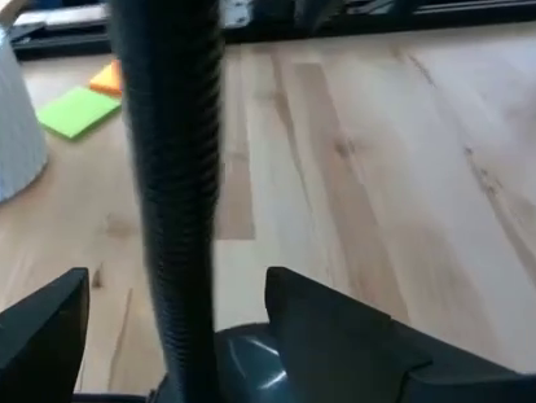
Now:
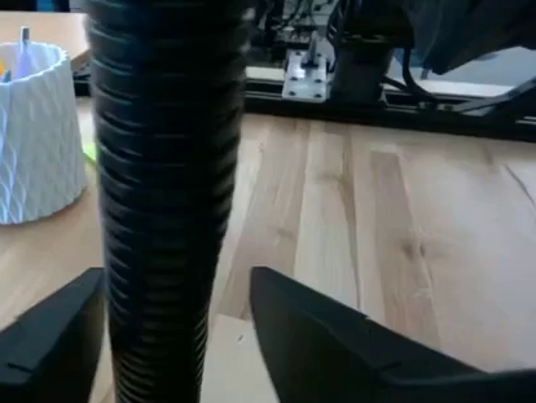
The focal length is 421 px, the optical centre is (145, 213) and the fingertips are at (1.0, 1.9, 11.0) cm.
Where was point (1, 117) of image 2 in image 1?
out of view
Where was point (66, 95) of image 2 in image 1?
[13, 71]
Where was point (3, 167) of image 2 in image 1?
out of view
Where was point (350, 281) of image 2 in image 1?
[298, 186]
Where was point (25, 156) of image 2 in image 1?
out of view
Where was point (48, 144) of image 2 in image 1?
[8, 124]
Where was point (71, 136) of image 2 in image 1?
[27, 110]
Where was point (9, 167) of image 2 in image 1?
out of view
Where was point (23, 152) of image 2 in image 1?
out of view
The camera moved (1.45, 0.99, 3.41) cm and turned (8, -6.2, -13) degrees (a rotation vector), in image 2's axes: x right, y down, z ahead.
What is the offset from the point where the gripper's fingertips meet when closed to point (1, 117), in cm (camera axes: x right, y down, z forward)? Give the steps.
Match in image 1: out of view, so can't triangulate
Depth ≈ 29.5 cm
Right of the camera = (x − centre x) × depth / focal length = (1 − 145) × 29.5 / 421 = -10.1 cm
Down from the camera = (y − centre y) × depth / focal length = (117 − 213) × 29.5 / 421 = -6.7 cm
From the fingertips = (right, down, depth) − fingertips = (-10.1, -6.7, 29.5) − (1.0, 1.9, 11.0) = (-11.1, -8.6, 18.5) cm
Would closing now pinch that exact spot? no
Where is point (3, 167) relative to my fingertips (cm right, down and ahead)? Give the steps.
Match in image 1: out of view, so can't triangulate
Depth ≈ 31.8 cm
Right of the camera = (x − centre x) × depth / focal length = (3 − 145) × 31.8 / 421 = -10.7 cm
Down from the camera = (y − centre y) × depth / focal length = (167 − 213) × 31.8 / 421 = -3.5 cm
From the fingertips = (right, down, depth) − fingertips = (-10.7, -3.5, 31.8) − (1.0, 1.9, 11.0) = (-11.7, -5.4, 20.8) cm
Would closing now pinch that exact spot? no
